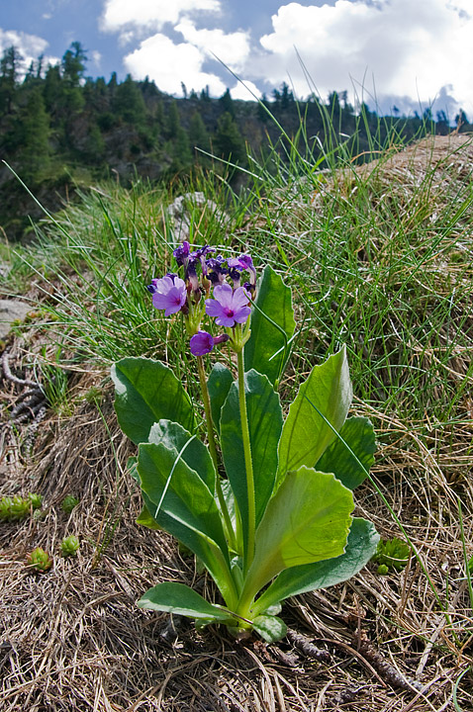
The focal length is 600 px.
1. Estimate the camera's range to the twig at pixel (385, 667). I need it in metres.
roughly 0.257 m
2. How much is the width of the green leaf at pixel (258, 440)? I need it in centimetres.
roughly 2.6 cm
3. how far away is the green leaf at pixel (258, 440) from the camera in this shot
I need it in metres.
roughly 0.286 m
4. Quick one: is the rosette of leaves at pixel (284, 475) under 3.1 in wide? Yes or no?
no
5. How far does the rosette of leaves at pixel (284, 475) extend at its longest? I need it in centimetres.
roughly 17.1 cm
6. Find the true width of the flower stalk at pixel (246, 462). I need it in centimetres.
roughly 0.3 cm
